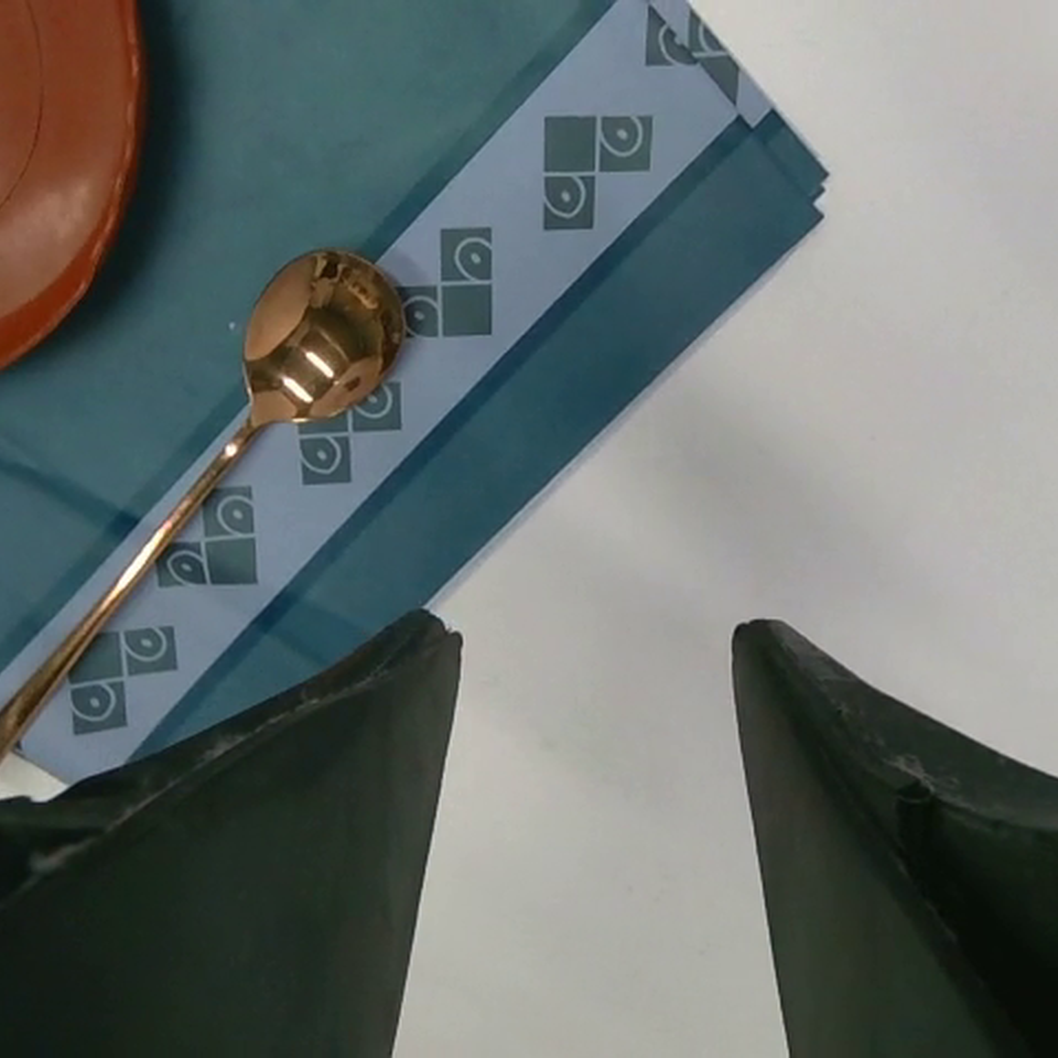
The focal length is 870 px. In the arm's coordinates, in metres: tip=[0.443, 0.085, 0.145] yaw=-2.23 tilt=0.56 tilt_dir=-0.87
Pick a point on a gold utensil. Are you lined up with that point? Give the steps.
Gold utensil: pixel (327, 329)
Going straight down, the gripper lands at: (542, 452)
Error right in the image ~ -0.059 m
Error up in the image ~ 0.040 m
Image right, in the arm's axes = (cos(yaw), sin(yaw)) = (cos(-2.23), sin(-2.23)) = (-0.612, -0.790)
Image up, in the arm's axes = (-sin(yaw), cos(yaw)) = (0.790, -0.612)
Move = error right * image right + error up * image up = -0.059 * (-0.612, -0.790) + 0.040 * (0.790, -0.612) = (0.068, 0.022) m
New position = tip + move = (0.443, 0.085) + (0.068, 0.022) = (0.511, 0.107) m
Length of the move = sqrt(0.068**2 + 0.022**2) = 0.071 m
Lined up (within 0.02 m)? 0.071 >= 0.02, so no
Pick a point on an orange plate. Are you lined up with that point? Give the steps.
Orange plate: pixel (23, 87)
Going straight down, the gripper lands at: (542, 452)
Error right in the image ~ -0.132 m
Error up in the image ~ 0.100 m
Image right, in the arm's axes = (cos(yaw), sin(yaw)) = (cos(-2.23), sin(-2.23)) = (-0.612, -0.790)
Image up, in the arm's axes = (-sin(yaw), cos(yaw)) = (0.790, -0.612)
Move = error right * image right + error up * image up = -0.132 * (-0.612, -0.790) + 0.100 * (0.790, -0.612) = (0.160, 0.043) m
New position = tip + move = (0.443, 0.085) + (0.160, 0.043) = (0.603, 0.128) m
Length of the move = sqrt(0.160**2 + 0.043**2) = 0.166 m
Lined up (within 0.02 m)? 0.166 >= 0.02, so no
